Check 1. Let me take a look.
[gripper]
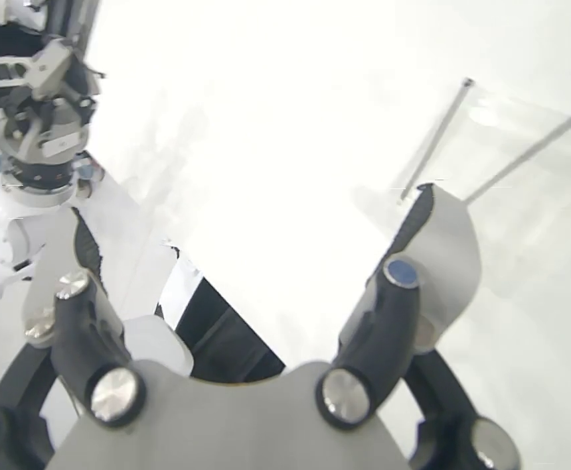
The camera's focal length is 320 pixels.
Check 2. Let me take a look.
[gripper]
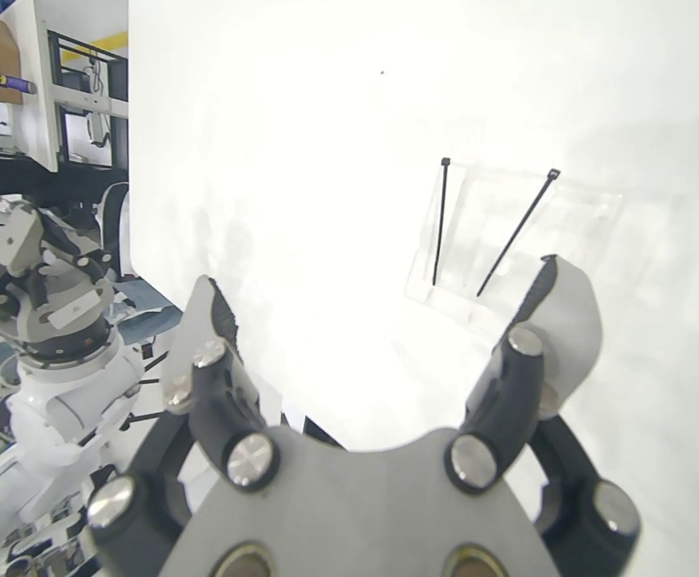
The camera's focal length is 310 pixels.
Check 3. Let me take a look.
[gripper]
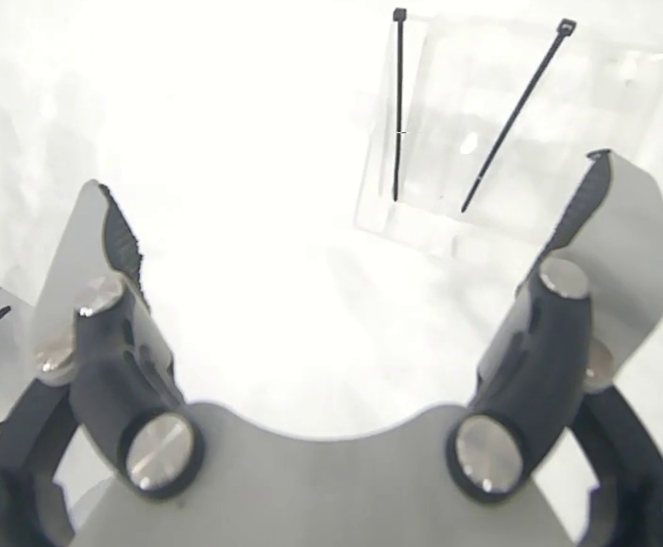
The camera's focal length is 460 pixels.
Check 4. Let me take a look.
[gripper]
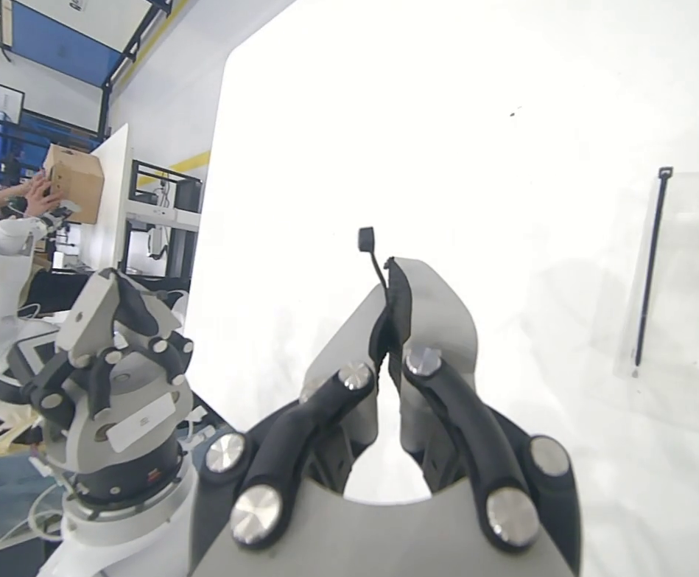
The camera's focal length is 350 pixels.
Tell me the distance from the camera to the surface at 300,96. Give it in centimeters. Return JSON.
{"result_cm": 42}

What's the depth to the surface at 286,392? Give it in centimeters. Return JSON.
{"result_cm": 40}

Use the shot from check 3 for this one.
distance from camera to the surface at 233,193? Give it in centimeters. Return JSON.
{"result_cm": 27}

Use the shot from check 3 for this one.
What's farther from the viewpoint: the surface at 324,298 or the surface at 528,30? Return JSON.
{"result": "surface at 324,298"}

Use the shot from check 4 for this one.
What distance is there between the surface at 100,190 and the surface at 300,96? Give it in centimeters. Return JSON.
{"result_cm": 147}

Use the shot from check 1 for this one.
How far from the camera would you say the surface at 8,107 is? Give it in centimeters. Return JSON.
{"result_cm": 21}

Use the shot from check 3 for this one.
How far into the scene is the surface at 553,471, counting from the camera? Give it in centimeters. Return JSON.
{"result_cm": 24}

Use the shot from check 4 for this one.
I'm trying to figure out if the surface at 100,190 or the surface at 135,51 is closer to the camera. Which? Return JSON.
{"result": "surface at 100,190"}

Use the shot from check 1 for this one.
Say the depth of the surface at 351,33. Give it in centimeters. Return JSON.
{"result_cm": 27}

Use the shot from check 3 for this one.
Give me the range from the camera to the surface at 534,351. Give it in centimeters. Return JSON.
{"result_cm": 7}

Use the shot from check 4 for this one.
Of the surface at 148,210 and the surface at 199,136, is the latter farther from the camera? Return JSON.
{"result": true}

